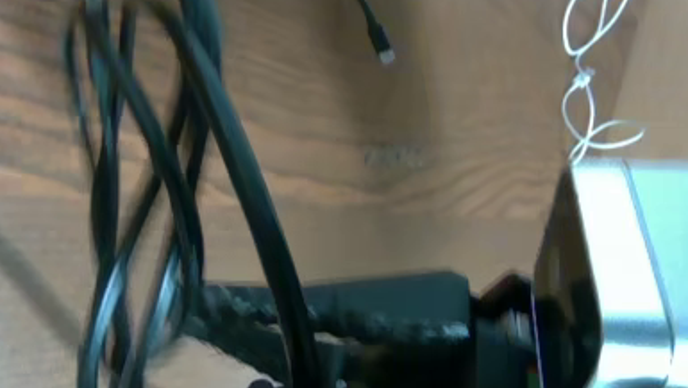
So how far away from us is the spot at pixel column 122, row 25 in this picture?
Maybe 0.267 meters.
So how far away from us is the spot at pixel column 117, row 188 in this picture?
Maybe 0.278 meters.
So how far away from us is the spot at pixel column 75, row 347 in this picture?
Maybe 0.287 meters.
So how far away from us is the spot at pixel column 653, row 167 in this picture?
Maybe 0.101 meters.
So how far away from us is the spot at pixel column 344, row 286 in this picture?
Maybe 0.150 meters.
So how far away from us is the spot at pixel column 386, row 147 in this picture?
Maybe 0.450 meters.
